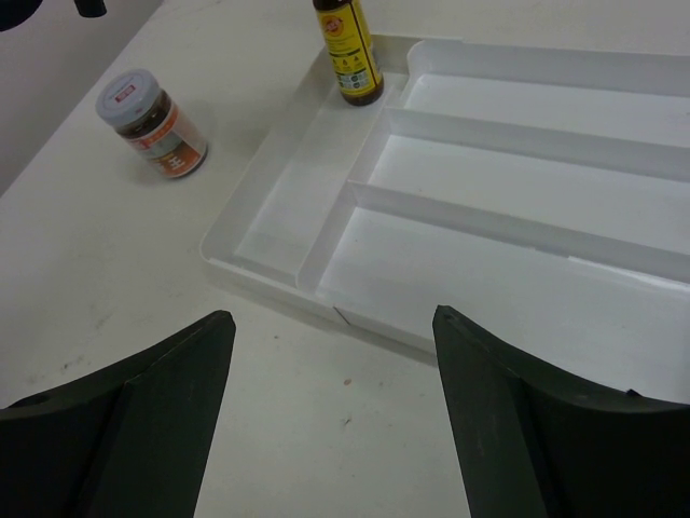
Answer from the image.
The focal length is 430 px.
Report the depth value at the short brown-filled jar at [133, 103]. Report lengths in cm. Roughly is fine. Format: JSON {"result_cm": 38}
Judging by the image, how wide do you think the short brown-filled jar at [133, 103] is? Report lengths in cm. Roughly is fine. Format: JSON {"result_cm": 6}
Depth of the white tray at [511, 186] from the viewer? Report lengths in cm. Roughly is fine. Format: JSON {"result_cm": 34}
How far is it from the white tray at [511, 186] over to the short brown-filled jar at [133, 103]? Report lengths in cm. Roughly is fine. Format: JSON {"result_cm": 34}
